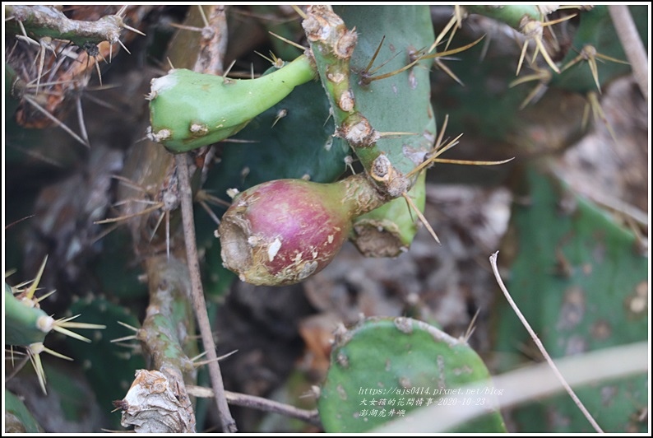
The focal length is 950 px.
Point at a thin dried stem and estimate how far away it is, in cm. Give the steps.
Position in the image: (540, 345)
Edge pixels: (489, 258), (599, 432)
Apparent size = sqrt((599 - 489)^2 + (432 - 258)^2) = 206 px
Actual size ≈ 7.2 cm
Depth = focal length * actual size / apparent size = 950 * 7.2 / 206 = 33.2 cm
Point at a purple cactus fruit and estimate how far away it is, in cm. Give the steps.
Position in the image: (292, 227)
Edge pixels: (223, 257), (376, 191)
Apparent size = sqrt((376 - 223)^2 + (257 - 191)^2) = 167 px
Actual size ≈ 5.7 cm
Depth = focal length * actual size / apparent size = 950 * 5.7 / 167 = 32.4 cm
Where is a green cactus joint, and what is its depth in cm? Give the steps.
Position in the image: (573, 301)
Edge pixels: (553, 178), (590, 430)
Apparent size = sqrt((590 - 553)^2 + (430 - 178)^2) = 255 px
Actual size ≈ 12.9 cm
Depth = focal length * actual size / apparent size = 950 * 12.9 / 255 = 48.1 cm
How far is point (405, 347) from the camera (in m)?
0.371
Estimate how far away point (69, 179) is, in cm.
46.1
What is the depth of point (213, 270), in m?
0.409
